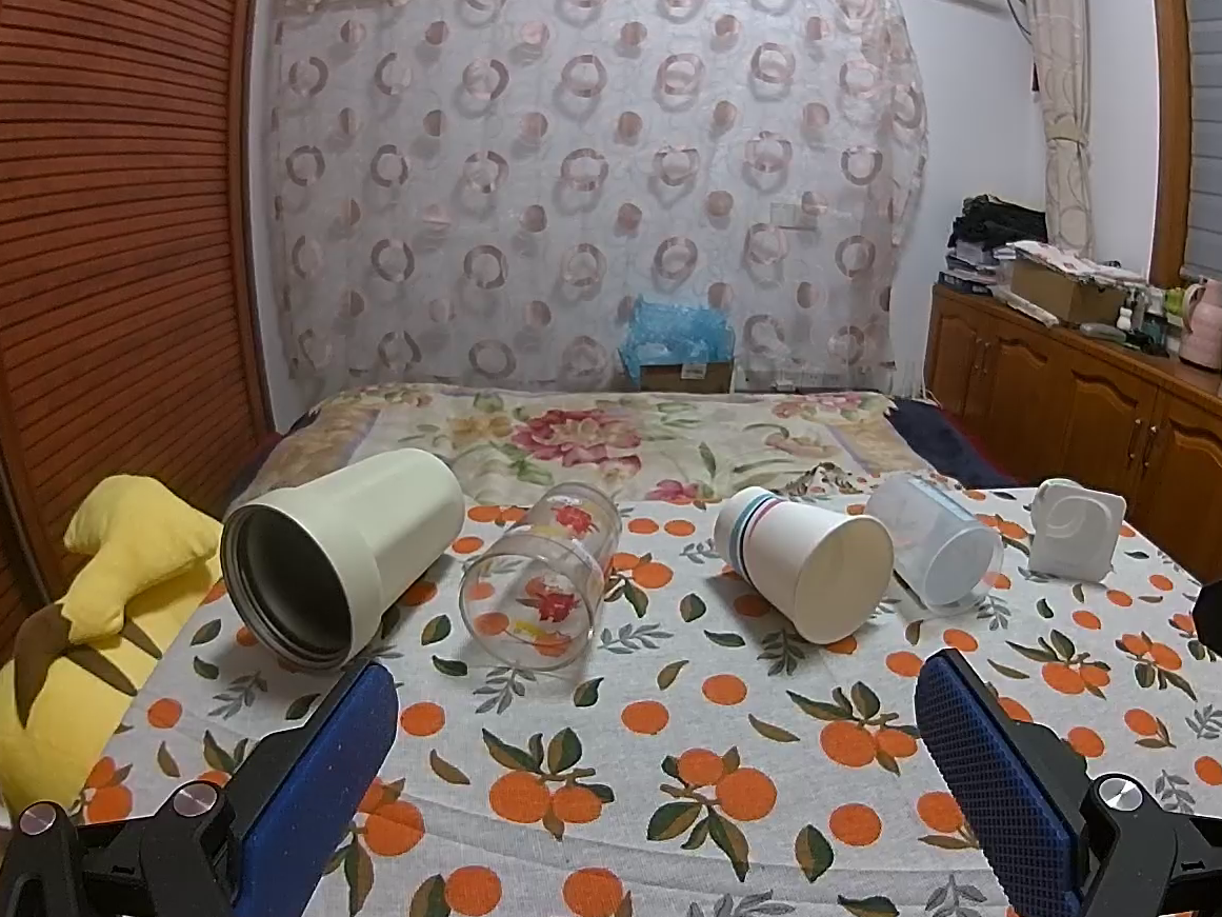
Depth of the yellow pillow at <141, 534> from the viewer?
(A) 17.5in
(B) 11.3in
(A)
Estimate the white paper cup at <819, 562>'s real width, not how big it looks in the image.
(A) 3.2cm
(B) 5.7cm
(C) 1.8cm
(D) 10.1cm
(B)
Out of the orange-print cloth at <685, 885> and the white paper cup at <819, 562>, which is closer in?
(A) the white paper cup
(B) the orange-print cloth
(B)
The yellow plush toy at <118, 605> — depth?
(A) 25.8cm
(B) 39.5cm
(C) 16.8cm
(B)
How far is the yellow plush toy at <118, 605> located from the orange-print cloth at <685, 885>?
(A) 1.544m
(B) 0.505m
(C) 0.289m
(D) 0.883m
(B)
